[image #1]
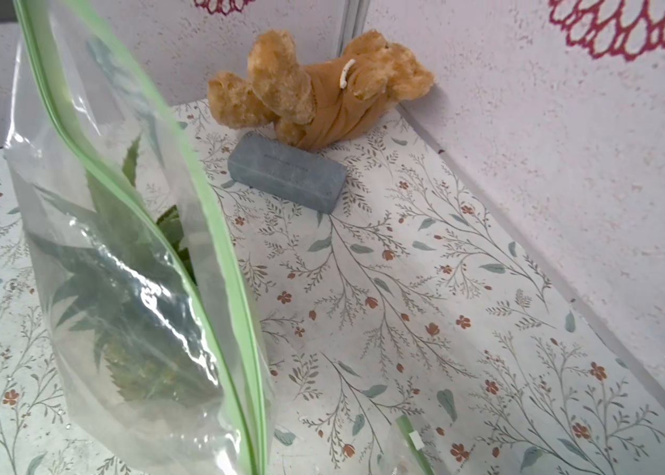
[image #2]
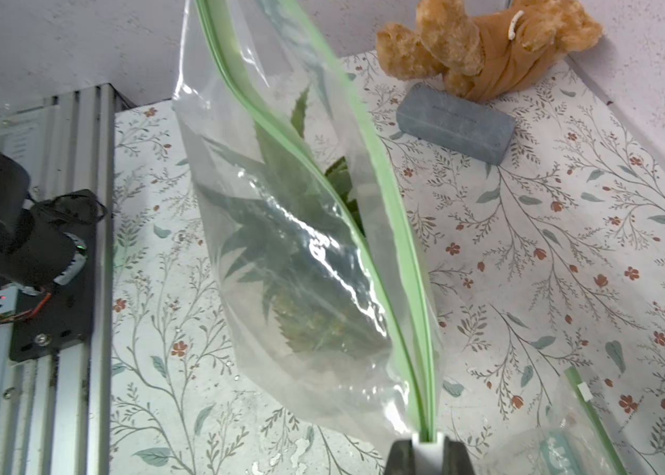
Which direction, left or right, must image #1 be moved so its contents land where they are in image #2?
right

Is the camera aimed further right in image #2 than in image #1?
no

